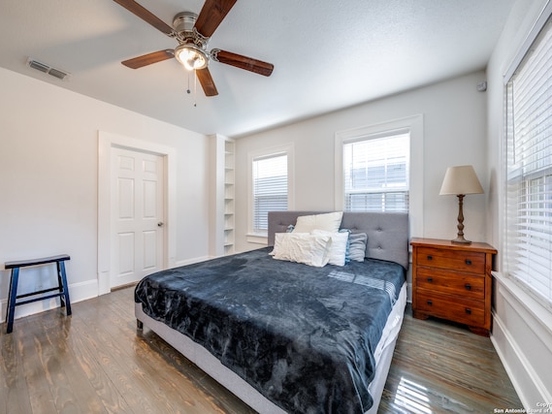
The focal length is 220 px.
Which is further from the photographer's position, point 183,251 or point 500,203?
point 183,251

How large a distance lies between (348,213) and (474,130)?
150 centimetres

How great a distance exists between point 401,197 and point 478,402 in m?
1.96

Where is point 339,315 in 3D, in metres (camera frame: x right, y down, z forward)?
(0.34, 0.60, 1.26)

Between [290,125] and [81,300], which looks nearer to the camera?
[81,300]

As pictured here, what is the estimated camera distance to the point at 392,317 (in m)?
1.62

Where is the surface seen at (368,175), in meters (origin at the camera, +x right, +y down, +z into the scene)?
(1.20, -0.42, 3.03)

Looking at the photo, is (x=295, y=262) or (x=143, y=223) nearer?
(x=295, y=262)

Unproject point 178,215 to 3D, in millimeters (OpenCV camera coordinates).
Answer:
(-1677, 150, 3745)

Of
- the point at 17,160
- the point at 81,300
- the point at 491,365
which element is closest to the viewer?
the point at 491,365

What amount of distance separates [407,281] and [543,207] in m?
1.60

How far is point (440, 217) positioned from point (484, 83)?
138cm

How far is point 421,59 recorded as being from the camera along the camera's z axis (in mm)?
2155

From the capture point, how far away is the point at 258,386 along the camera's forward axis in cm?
110

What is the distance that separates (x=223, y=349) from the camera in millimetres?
1262

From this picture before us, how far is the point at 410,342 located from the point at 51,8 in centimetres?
370

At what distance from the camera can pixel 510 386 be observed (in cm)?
146

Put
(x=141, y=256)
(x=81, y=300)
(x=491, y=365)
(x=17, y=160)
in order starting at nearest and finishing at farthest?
1. (x=491, y=365)
2. (x=17, y=160)
3. (x=81, y=300)
4. (x=141, y=256)

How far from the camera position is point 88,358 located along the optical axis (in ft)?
5.33

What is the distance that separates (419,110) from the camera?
2.66 metres

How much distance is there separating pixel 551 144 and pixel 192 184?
4017 millimetres

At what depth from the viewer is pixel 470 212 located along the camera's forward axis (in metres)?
2.41

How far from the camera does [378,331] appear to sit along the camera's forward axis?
1.25m
